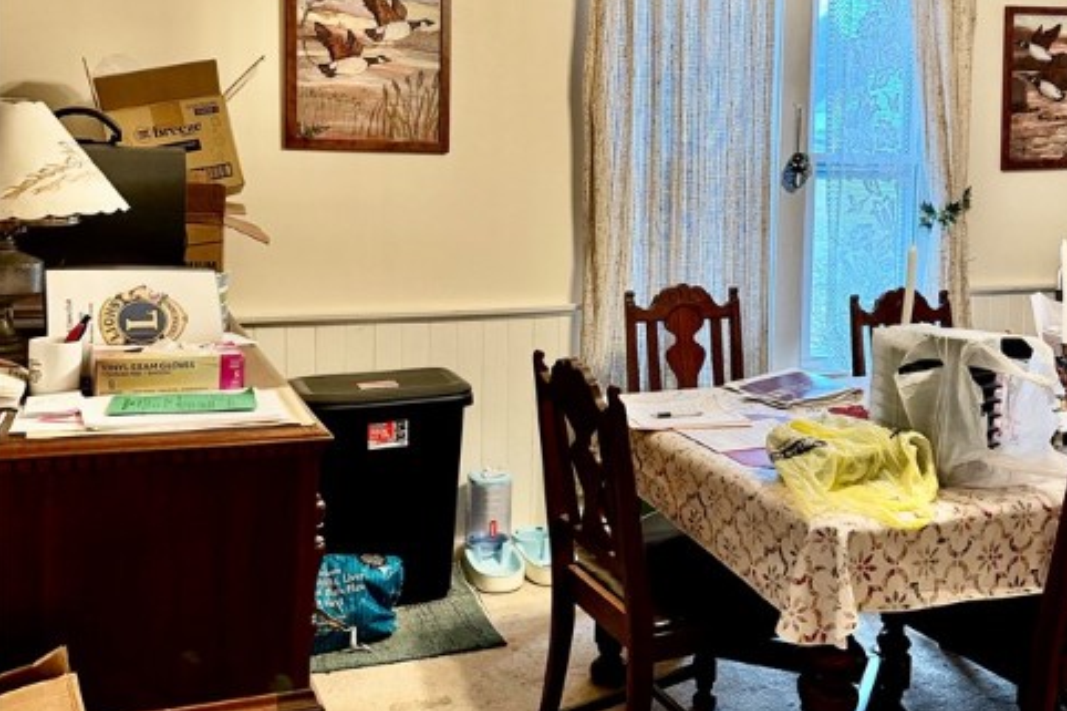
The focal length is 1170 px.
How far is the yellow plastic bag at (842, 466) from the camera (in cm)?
223.0
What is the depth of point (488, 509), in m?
3.889
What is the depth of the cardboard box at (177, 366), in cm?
195.4
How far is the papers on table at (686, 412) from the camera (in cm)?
284.8
